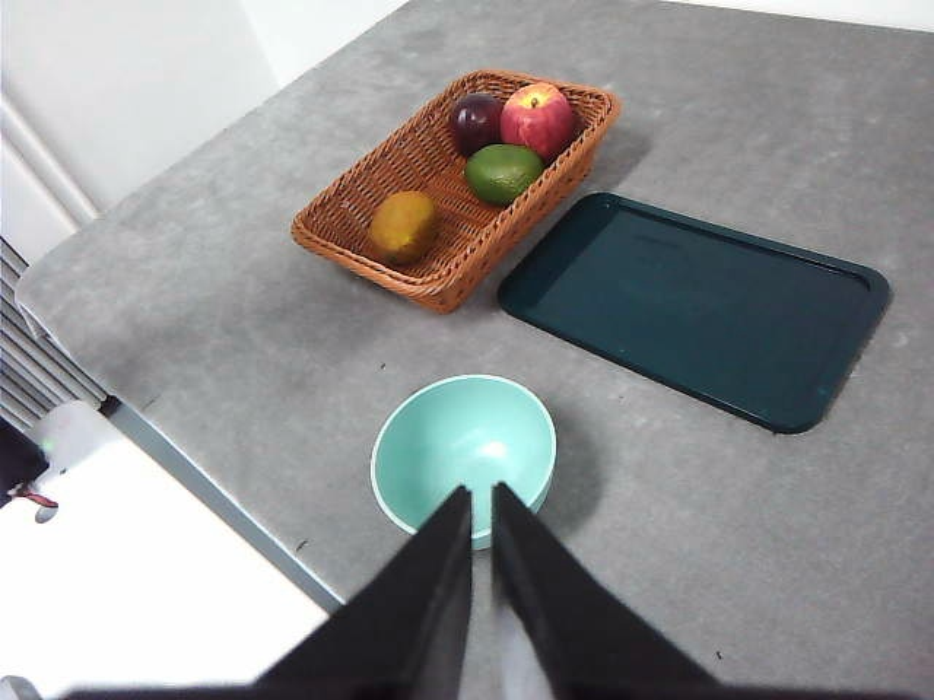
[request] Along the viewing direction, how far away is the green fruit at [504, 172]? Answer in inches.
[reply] 23.2in
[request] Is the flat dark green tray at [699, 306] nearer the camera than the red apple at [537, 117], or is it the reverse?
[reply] The flat dark green tray
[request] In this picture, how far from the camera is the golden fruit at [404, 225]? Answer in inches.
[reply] 22.5in
